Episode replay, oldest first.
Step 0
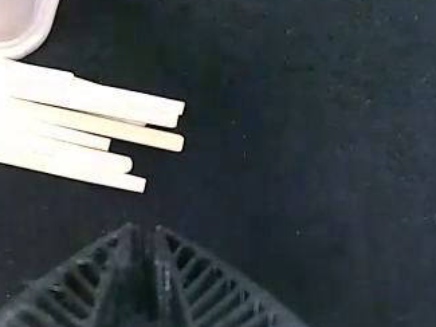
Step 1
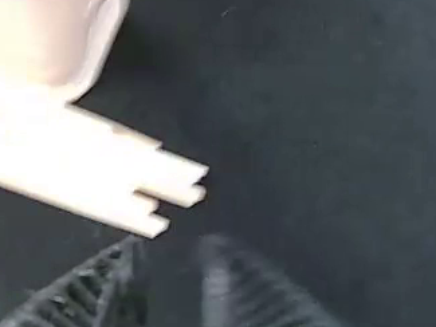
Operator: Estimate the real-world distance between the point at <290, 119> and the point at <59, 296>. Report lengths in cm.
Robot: 15.4 centimeters
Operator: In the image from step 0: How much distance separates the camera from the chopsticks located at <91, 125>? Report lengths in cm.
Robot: 19.6 centimeters
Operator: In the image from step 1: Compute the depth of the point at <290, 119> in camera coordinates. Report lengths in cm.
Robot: 24.8 centimeters
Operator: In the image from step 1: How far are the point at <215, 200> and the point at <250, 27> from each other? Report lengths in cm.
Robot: 8.1 centimeters
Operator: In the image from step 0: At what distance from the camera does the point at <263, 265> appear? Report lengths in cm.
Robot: 19.0 centimeters
